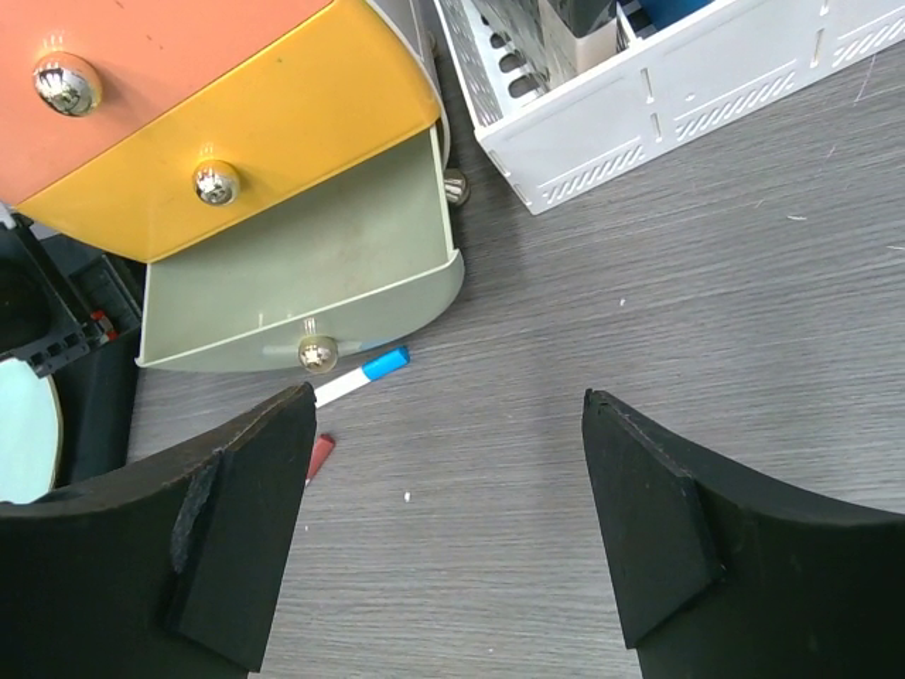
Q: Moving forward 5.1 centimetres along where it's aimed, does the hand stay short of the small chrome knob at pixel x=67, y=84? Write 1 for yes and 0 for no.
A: 1
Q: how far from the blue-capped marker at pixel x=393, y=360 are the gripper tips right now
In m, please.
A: 0.211 metres
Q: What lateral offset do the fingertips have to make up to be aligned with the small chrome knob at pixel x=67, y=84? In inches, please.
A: 5.7 inches to the left
